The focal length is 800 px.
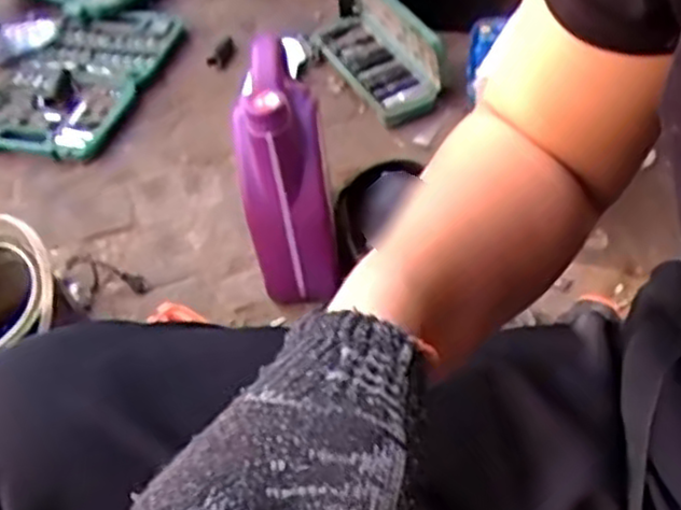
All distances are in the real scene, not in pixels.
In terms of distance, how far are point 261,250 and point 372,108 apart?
0.401m

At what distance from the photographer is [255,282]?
40.42 inches

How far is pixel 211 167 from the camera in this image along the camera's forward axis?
3.789ft

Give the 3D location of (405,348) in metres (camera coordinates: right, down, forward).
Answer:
(0.020, 0.029, 0.246)

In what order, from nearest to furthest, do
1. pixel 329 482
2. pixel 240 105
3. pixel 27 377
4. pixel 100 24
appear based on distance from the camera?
pixel 329 482
pixel 27 377
pixel 240 105
pixel 100 24

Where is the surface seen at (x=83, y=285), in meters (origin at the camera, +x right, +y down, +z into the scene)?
(-0.309, 0.037, 0.971)

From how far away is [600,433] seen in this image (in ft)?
1.387

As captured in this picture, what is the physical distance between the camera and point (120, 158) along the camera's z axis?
113.1 cm

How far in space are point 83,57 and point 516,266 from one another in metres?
1.038

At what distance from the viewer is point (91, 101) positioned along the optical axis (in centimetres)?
118.7

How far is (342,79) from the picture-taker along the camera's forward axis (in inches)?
51.76

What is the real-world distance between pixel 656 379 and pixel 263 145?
1.727 ft

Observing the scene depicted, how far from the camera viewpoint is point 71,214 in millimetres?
1063

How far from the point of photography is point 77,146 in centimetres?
115.2

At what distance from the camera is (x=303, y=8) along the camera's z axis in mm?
1444

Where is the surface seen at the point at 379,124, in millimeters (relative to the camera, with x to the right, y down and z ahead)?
(60, -199, 1220)

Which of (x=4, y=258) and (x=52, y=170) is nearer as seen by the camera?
(x=4, y=258)

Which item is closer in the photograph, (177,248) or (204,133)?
(177,248)

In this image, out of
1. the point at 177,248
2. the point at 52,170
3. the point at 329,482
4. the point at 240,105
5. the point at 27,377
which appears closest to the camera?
the point at 329,482

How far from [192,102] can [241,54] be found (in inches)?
5.89

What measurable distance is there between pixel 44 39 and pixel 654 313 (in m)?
1.038

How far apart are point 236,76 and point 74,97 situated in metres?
0.261
